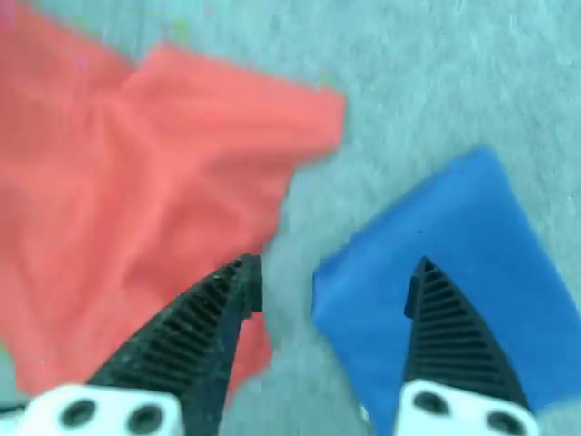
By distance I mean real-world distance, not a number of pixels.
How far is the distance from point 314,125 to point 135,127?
0.10 meters

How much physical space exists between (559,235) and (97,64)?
11.75 inches

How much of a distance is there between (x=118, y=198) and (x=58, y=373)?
11.8 cm

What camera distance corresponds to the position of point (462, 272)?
0.805 feet

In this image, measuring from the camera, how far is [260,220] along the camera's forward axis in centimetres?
24.3

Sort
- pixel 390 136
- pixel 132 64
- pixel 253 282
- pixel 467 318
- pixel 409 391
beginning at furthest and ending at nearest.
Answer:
1. pixel 390 136
2. pixel 132 64
3. pixel 253 282
4. pixel 467 318
5. pixel 409 391

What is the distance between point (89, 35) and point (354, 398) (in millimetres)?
273

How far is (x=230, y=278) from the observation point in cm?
12.1

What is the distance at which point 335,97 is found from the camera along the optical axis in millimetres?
231

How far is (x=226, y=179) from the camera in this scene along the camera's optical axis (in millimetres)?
234

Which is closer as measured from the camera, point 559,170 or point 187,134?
point 187,134

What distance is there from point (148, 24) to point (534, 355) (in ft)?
0.98

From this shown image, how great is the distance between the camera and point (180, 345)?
93 millimetres

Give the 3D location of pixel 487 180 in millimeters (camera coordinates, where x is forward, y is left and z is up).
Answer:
(238, -116, 19)

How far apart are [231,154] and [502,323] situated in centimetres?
19.5

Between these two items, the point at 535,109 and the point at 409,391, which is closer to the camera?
the point at 409,391

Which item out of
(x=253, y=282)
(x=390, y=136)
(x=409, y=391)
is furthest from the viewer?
(x=390, y=136)

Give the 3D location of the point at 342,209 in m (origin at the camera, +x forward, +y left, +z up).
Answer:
(0.249, -0.035, 0.002)

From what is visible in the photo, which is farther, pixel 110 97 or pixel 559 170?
pixel 559 170

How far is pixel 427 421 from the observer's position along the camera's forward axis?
0.07m

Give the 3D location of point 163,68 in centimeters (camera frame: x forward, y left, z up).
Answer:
(21.5, 6.3, 7.5)

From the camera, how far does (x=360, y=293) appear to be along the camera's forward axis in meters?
0.23

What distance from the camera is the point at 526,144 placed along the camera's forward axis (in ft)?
0.83
